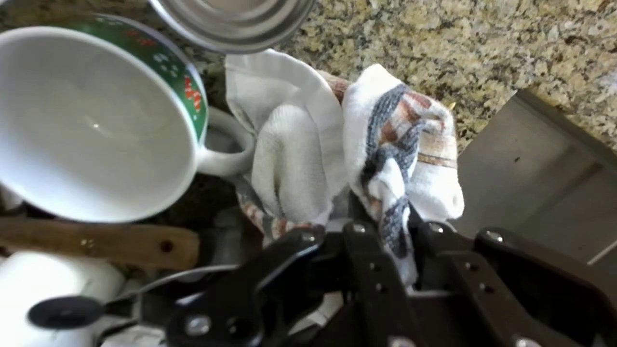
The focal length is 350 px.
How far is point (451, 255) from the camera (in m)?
0.102
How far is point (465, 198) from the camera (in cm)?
57.3
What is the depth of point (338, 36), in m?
0.265
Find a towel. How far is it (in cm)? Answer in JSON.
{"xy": [358, 135], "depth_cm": 14.7}
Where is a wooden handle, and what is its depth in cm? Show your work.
Pixel: (148, 246)
Endpoints: (97, 257), (100, 224)
Apparent size = sqrt((100 - 97)**2 + (257 - 224)**2) = 33 px
True size ~ 2.0 cm
Distance = focal length * true size / apparent size = 350 * 2.0 / 33 = 21.2 cm
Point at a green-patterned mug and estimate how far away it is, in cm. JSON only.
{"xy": [106, 112], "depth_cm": 26.2}
